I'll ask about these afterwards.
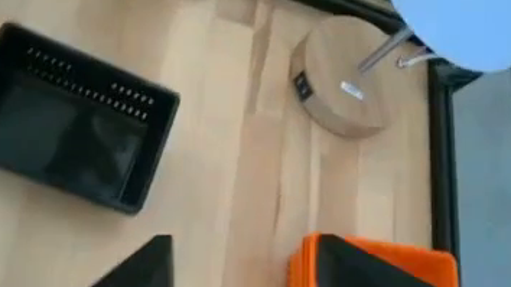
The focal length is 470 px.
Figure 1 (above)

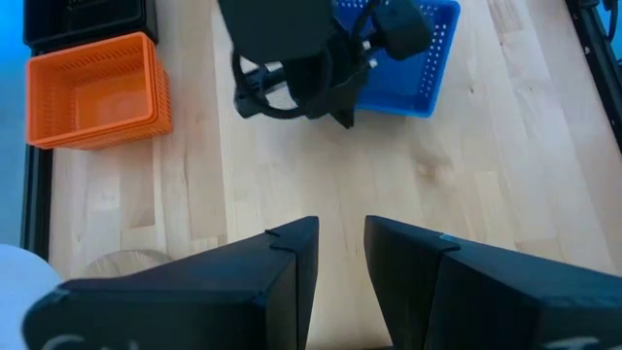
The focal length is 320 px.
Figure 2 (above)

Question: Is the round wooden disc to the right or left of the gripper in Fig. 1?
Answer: right

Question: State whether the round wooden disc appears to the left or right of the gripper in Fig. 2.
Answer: left

